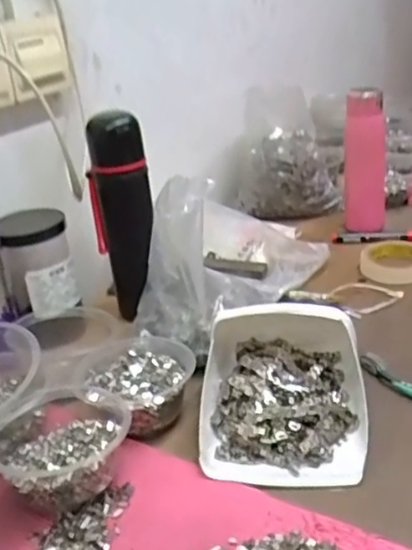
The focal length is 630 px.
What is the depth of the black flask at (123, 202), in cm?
76.5
